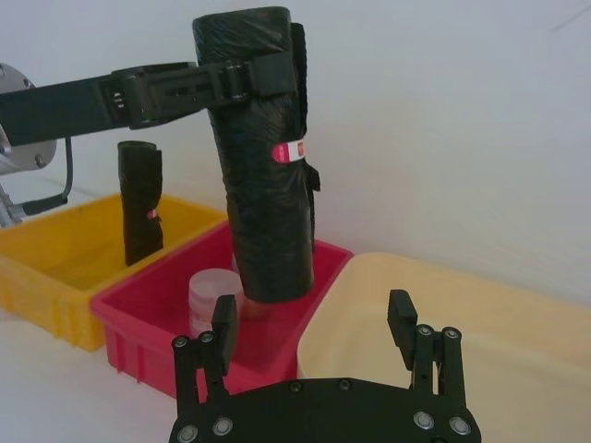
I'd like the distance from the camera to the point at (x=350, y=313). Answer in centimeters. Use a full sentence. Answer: From the viewpoint of this photo, the point at (x=350, y=313) is 44.5 cm away.
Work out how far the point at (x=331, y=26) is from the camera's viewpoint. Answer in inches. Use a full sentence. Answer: Looking through the camera, the point at (x=331, y=26) is about 17.8 in away.
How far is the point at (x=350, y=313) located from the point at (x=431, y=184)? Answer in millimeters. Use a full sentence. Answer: The distance separating the point at (x=350, y=313) and the point at (x=431, y=184) is roughly 194 mm.
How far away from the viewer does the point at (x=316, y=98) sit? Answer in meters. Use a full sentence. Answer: The point at (x=316, y=98) lies at roughly 0.486 m from the camera.
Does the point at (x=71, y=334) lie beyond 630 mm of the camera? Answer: No
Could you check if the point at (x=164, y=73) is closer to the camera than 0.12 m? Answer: No
